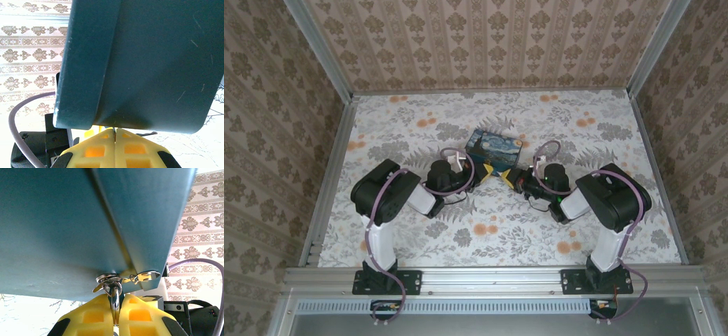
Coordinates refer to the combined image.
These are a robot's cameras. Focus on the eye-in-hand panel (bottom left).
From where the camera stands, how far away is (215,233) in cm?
61.1

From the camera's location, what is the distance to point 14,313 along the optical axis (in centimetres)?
9.8

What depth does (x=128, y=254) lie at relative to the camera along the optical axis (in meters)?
0.066

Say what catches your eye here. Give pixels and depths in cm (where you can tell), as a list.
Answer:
- blue tin [70, 220]
- hasp [106, 278]: 8.6 cm

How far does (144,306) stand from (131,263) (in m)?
0.024

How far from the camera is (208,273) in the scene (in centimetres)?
61.2

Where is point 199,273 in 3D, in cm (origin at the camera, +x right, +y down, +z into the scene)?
(39.6, 9.9, 62.0)

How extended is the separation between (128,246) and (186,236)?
67.5cm

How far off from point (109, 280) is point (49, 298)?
83 mm

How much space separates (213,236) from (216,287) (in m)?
0.228

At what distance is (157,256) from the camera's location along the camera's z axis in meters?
0.070

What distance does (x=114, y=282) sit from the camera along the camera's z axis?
0.280 feet

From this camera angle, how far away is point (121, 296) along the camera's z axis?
0.280 ft

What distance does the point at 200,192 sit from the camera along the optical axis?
631 mm

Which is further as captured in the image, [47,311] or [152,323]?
[47,311]

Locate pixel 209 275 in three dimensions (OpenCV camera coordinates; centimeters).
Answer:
(43.7, 10.7, 61.0)

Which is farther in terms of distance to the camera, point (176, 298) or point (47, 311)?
point (176, 298)

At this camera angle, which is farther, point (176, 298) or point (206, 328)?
point (176, 298)
